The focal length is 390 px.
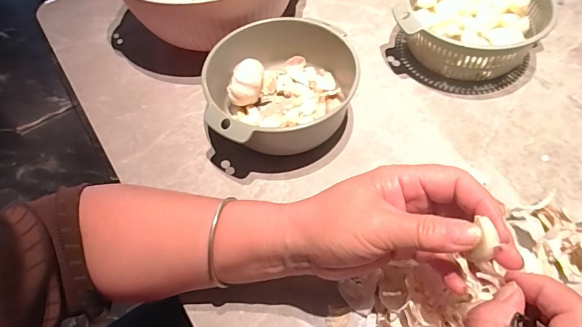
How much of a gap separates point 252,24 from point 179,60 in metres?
0.12

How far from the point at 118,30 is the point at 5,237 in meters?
0.37

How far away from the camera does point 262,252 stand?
0.29m

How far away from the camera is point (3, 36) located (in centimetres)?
170.3

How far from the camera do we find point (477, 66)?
1.441 feet

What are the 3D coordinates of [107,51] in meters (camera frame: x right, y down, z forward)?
(-0.259, -0.158, 0.549)

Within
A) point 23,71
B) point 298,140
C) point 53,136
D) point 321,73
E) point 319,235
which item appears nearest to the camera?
point 319,235

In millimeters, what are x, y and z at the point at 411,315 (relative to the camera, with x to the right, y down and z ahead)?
(93, 117, 309)

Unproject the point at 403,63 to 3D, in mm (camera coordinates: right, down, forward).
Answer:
(143, -127, 498)

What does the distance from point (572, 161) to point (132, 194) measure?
43.5 cm

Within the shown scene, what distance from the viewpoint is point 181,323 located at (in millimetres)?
592

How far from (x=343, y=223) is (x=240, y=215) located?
0.278 feet

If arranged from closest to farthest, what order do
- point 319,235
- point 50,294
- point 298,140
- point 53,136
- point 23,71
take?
point 319,235, point 50,294, point 298,140, point 53,136, point 23,71

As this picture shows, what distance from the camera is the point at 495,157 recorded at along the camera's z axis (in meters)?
0.42

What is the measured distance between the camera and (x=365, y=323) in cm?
33.8

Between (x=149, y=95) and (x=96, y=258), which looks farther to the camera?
(x=149, y=95)

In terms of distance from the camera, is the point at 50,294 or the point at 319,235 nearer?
the point at 319,235

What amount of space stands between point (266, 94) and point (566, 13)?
0.42 metres

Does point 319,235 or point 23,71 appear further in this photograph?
point 23,71

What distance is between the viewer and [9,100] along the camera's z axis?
151.3 centimetres

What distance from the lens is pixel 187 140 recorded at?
1.499ft

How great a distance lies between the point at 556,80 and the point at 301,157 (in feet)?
1.04

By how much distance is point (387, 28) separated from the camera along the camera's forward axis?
0.54m
